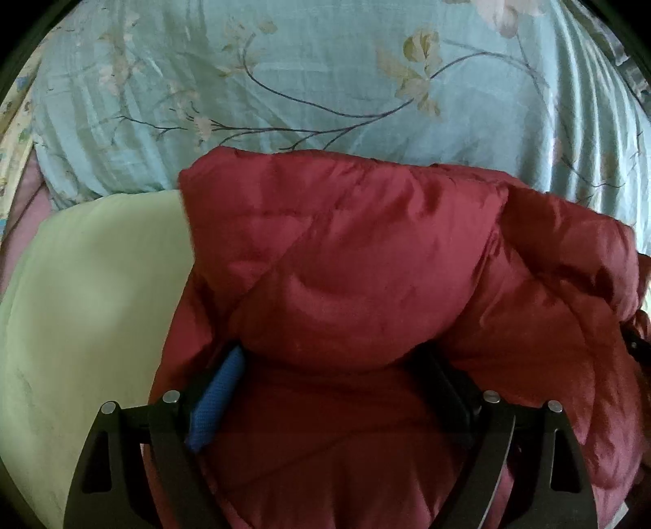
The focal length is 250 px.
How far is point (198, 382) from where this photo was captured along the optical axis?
74mm

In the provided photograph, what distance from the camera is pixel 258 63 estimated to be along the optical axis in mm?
132

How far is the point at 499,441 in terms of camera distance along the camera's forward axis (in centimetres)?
4.3
